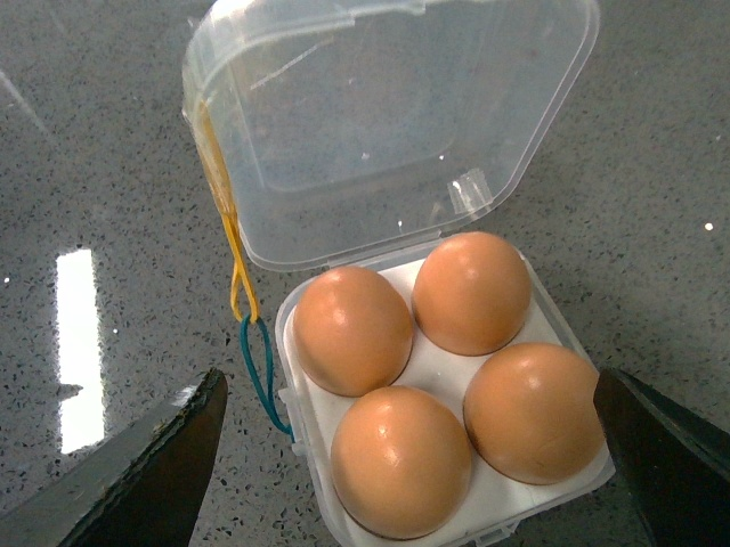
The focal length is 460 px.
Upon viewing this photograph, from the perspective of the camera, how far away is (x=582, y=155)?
27.1 centimetres

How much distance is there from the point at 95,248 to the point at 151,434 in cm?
19.5

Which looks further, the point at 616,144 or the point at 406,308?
the point at 616,144

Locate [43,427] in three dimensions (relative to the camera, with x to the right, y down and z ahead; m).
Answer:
(-0.131, 0.060, 0.183)

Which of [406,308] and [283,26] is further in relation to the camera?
[406,308]

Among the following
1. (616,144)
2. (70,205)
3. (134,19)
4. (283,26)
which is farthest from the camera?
(134,19)

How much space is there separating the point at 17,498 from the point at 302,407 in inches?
4.60

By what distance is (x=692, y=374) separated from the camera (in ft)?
0.631

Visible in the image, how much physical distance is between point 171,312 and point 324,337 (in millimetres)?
104

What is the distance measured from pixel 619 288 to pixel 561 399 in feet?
0.385

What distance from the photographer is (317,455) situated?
5.62 inches

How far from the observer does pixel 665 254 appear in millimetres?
228

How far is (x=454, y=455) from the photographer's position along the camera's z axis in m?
0.124

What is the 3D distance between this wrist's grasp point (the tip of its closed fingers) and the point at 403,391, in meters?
0.034

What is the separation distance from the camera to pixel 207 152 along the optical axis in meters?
0.112

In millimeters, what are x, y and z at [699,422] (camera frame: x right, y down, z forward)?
(59, 25, 79)

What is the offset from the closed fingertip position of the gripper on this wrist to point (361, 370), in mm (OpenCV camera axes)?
(-9, 7, 44)

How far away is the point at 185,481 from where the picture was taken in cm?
8.3

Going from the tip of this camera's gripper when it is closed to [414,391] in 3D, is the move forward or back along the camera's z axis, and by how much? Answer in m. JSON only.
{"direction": "forward", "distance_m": 0.033}

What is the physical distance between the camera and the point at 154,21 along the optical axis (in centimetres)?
36.2

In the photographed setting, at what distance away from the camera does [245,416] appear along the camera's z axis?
0.184 metres

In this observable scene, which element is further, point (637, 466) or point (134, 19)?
point (134, 19)

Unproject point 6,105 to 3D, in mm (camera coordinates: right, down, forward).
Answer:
(-241, -117, 302)

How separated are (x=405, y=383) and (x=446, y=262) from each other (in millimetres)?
45

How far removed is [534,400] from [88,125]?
30.8cm

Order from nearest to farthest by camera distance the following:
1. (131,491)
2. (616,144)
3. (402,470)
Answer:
(131,491) → (402,470) → (616,144)

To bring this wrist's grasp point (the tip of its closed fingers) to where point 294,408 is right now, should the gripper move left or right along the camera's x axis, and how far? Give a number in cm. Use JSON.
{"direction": "left", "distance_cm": 3.2}
